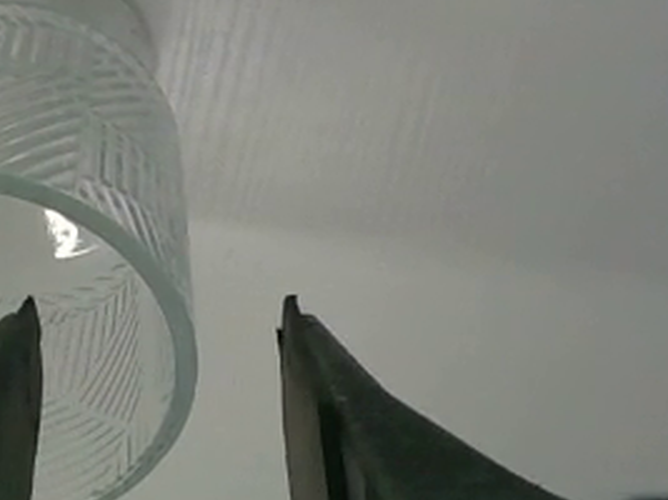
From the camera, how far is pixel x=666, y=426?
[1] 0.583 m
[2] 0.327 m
2
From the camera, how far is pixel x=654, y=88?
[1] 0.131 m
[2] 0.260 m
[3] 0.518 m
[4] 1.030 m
2
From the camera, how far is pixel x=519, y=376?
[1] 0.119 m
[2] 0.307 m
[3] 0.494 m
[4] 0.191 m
2
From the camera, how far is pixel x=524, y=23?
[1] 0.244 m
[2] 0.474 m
1
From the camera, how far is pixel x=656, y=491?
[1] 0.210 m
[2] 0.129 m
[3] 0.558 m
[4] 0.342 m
4
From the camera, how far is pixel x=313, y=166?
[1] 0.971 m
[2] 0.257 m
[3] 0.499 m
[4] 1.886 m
2
